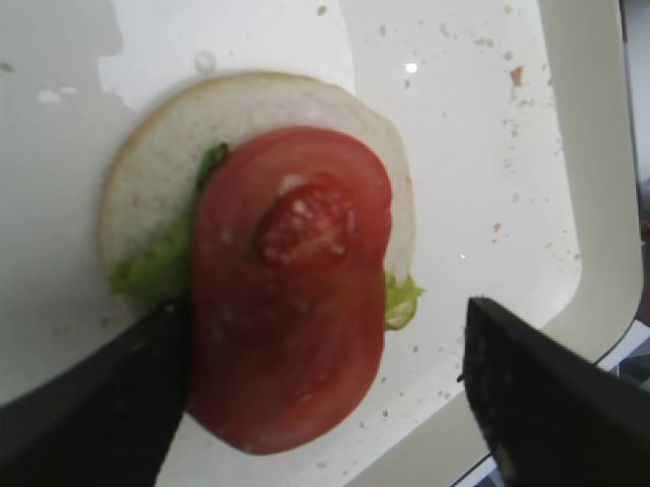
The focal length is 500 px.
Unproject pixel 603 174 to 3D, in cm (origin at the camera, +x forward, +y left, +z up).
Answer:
(20.0, -11.1, 1.9)

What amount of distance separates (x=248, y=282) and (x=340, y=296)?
2.8 centimetres

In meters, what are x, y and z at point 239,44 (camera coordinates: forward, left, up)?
(0.133, 0.023, 0.047)

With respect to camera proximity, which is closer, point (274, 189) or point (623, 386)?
point (623, 386)

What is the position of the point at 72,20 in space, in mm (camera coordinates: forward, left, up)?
(115, 58, 46)

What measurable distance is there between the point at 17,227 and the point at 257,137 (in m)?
0.063

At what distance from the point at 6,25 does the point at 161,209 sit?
2.04 inches

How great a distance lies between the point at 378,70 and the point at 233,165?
0.061m

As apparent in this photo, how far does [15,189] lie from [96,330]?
44 mm

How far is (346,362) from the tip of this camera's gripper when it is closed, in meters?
0.027

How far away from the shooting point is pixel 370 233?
0.471 feet

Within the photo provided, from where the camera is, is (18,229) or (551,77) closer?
(18,229)

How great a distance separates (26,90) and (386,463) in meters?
0.190

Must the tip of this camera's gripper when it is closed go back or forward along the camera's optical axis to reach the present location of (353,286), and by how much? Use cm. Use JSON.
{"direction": "forward", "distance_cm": 2.1}

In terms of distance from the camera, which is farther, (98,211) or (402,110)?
(402,110)

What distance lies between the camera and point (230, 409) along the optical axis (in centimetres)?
12.9

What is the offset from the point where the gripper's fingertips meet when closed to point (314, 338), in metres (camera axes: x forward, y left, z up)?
(0.013, 0.004, -0.004)

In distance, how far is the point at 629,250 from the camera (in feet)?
0.702

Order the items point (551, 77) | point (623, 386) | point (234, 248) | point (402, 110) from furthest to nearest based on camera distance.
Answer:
1. point (551, 77)
2. point (402, 110)
3. point (234, 248)
4. point (623, 386)

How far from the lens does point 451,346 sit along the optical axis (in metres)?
0.211

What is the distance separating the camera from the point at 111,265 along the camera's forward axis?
0.417 feet

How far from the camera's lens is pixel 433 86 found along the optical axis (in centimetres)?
16.6

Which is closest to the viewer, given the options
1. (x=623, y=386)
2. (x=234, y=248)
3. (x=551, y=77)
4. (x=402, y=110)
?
(x=623, y=386)

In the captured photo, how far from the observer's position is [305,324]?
13.2cm

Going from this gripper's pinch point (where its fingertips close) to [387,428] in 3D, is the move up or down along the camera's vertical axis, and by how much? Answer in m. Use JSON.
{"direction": "down", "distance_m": 0.059}

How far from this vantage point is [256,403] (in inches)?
5.17

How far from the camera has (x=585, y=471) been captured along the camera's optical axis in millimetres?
70
